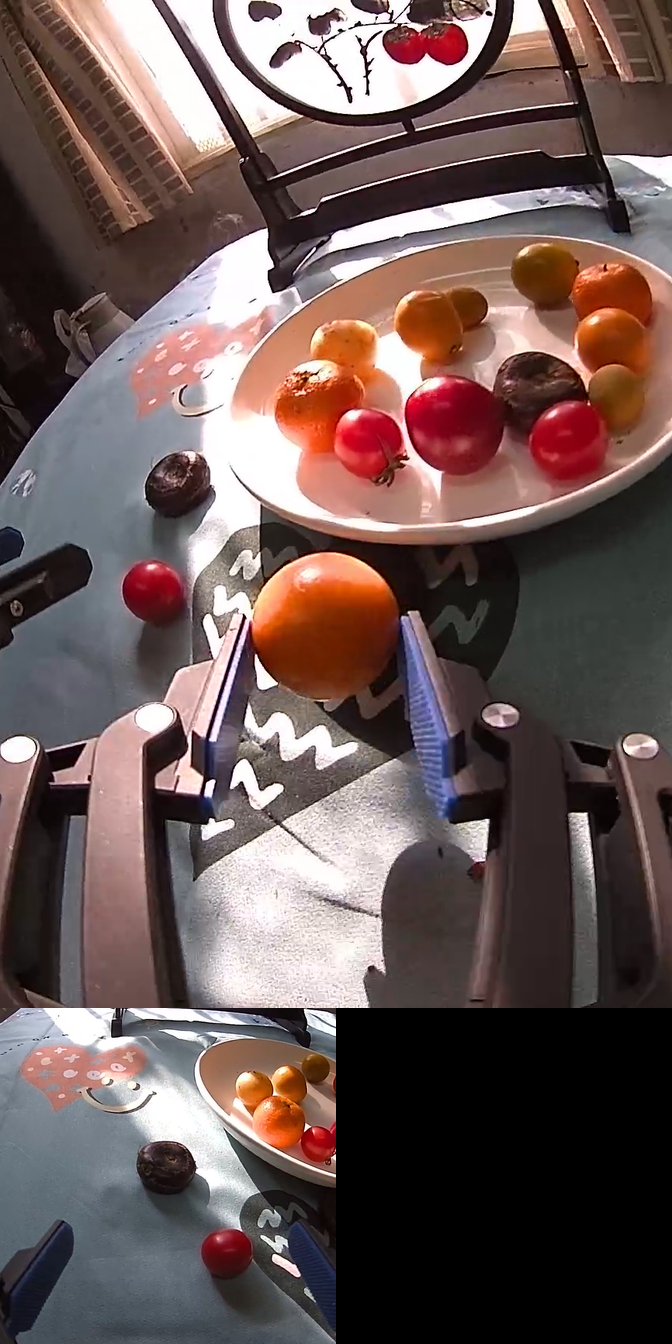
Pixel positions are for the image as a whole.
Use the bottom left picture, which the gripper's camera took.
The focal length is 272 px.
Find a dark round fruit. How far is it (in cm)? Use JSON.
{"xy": [165, 1166], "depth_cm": 19.0}
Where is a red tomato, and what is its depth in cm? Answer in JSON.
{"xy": [226, 1252], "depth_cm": 14.4}
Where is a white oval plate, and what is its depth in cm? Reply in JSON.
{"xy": [215, 1077], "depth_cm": 28.5}
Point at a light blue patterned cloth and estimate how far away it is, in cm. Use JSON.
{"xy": [3, 1173], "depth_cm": 18.4}
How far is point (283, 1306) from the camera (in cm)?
14.0
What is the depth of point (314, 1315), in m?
0.13
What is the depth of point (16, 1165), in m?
0.19
